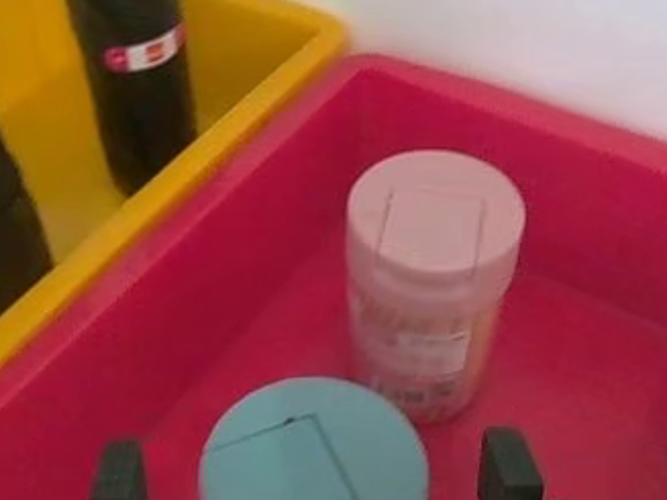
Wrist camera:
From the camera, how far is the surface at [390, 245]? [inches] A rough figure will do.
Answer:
9 in.
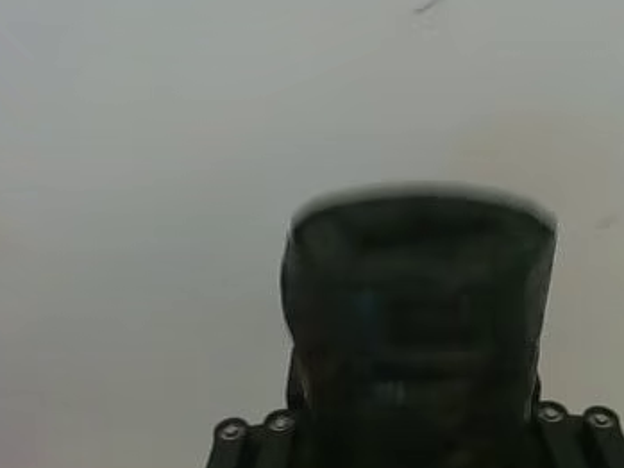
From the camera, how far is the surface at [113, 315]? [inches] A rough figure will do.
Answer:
12 in.
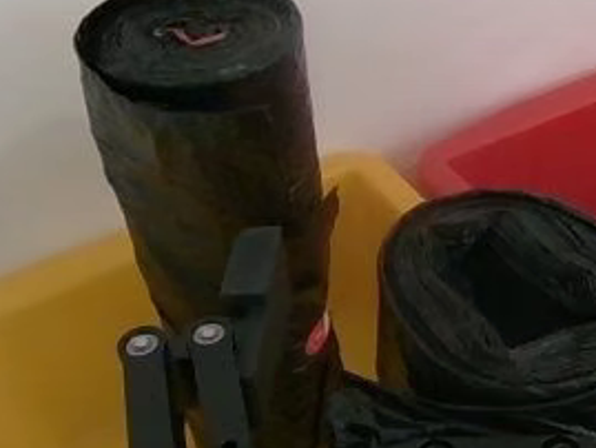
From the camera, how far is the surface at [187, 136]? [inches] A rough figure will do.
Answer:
7 in.
